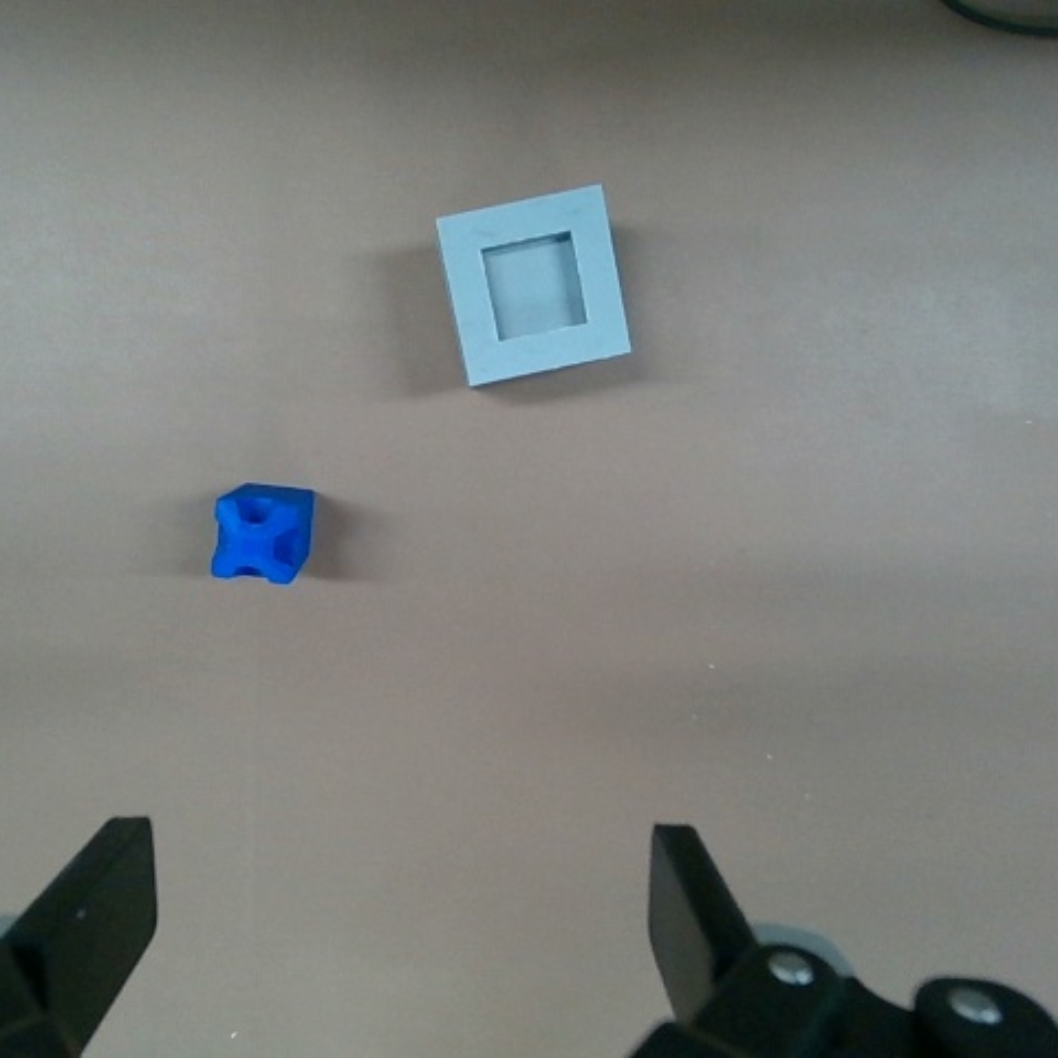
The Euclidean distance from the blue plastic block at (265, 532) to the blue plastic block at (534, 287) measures 0.199m.
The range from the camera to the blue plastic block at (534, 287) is 0.466m.
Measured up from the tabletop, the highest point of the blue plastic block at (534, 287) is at 0.080m.
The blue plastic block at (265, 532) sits 0.461m from the camera.
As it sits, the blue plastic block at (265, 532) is 0.093m tall.
